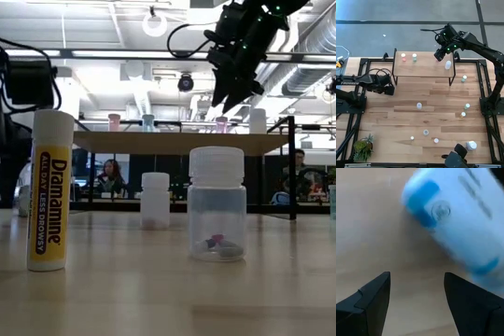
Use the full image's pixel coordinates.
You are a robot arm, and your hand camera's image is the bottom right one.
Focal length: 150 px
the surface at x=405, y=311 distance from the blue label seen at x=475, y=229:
8.9 centimeters
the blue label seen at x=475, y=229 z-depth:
7.2 centimeters
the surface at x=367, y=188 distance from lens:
10.7 centimeters
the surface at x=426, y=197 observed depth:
6.6 centimeters
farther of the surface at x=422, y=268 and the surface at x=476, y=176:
The surface at x=422, y=268
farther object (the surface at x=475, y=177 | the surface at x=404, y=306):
The surface at x=404, y=306
